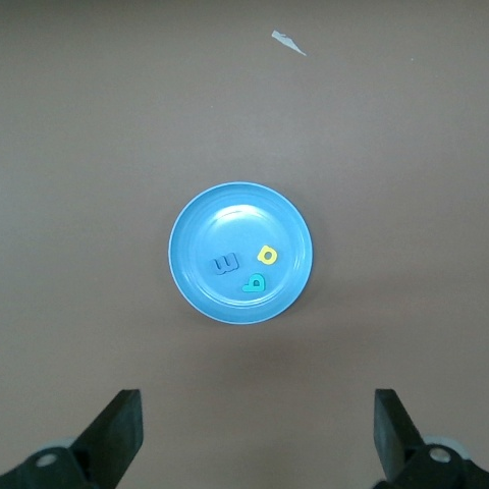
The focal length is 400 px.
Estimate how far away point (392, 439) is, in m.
0.122
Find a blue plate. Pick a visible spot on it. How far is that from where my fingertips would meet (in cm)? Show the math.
Where the fingertips would meet: pixel (259, 398), depth ≈ 16.4 cm
Blue plate: pixel (220, 219), depth ≈ 55.7 cm
Ahead = object depth - fingertip depth = 55.7 - 16.4 = 39.3 cm
Right of the fingertips ≈ -8.0 cm
Down from the fingertips ≈ -10.4 cm
Straight-line distance = √(ahead² + right² + down²) = √(39.3² + (-8.0)² + (-10.4)²) = 41.4 cm
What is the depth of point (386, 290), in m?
0.576
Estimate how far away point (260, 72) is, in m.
0.543
